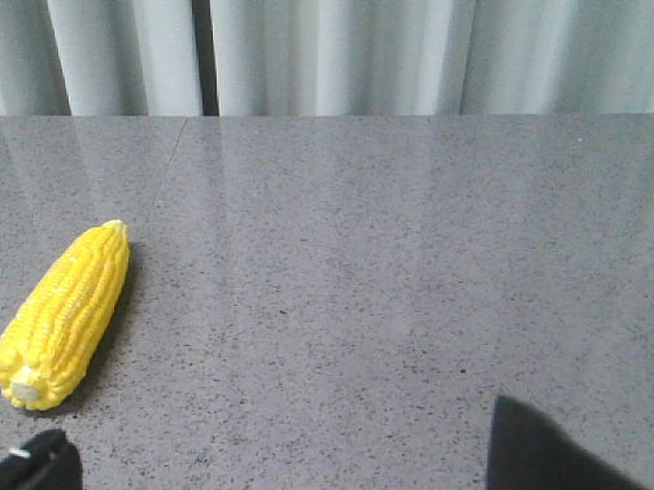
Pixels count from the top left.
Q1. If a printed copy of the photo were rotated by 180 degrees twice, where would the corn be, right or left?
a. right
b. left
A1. b

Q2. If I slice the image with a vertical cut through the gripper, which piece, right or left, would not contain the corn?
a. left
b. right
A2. b

